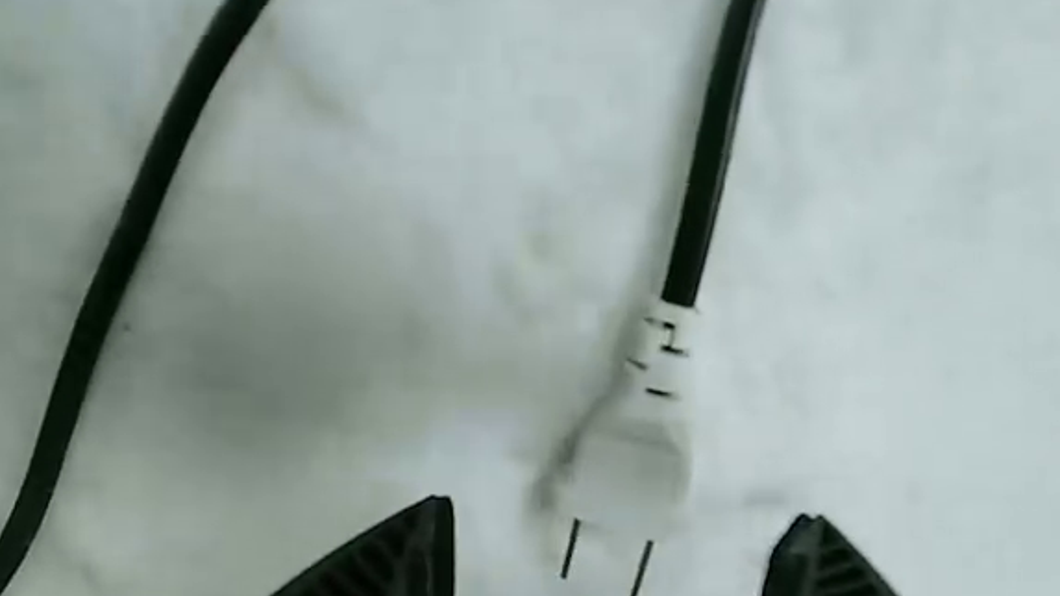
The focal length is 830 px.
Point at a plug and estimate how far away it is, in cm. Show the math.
Position in the image: (626, 484)
Edge pixels: (584, 428), (691, 465)
Size in pixels = √((691 - 584)² + (465 - 428)²) = 113 px
Actual size ≈ 1.9 cm
Depth = focal length × actual size / size in pixels = 830 × 1.9 / 113 = 14.0 cm
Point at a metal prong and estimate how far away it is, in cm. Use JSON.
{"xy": [646, 554], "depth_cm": 14.9}
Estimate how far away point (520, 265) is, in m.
0.12
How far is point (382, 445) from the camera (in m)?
0.14
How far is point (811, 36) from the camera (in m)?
0.10
